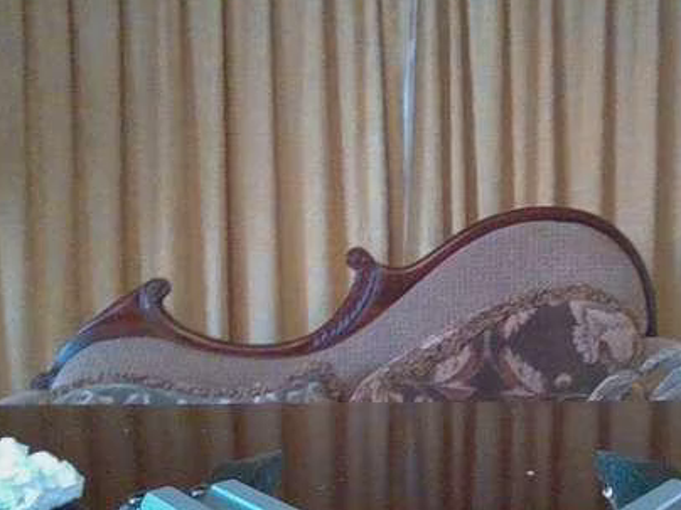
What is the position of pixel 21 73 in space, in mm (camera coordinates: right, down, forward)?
(-1090, -620, 2446)

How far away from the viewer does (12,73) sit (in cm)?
244.9

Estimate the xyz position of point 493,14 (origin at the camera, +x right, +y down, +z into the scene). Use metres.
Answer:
(0.533, -0.835, 2.319)

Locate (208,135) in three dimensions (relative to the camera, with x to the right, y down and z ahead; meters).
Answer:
(-0.448, -0.408, 2.375)

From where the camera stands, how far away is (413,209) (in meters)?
2.290

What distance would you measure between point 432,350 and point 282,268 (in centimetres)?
93.3

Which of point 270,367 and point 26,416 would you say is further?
point 270,367

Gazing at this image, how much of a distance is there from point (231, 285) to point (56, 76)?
93.4cm

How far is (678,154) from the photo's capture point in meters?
2.249

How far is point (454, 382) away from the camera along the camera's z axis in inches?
58.71

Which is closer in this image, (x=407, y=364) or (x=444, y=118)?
(x=407, y=364)

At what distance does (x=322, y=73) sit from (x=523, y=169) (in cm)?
77.2

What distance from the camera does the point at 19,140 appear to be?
8.034 feet

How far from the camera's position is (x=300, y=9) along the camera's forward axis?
92.96 inches

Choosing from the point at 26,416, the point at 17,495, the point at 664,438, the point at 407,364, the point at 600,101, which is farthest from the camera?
the point at 600,101

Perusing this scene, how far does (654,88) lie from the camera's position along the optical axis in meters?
2.248

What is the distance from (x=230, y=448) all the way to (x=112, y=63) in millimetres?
2201

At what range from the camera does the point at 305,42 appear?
7.733 ft

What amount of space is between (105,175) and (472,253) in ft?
4.478

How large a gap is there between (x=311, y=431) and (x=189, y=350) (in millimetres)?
1362

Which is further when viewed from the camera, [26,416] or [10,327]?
[10,327]

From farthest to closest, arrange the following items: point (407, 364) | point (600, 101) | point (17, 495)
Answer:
point (600, 101)
point (407, 364)
point (17, 495)

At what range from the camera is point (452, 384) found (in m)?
1.491
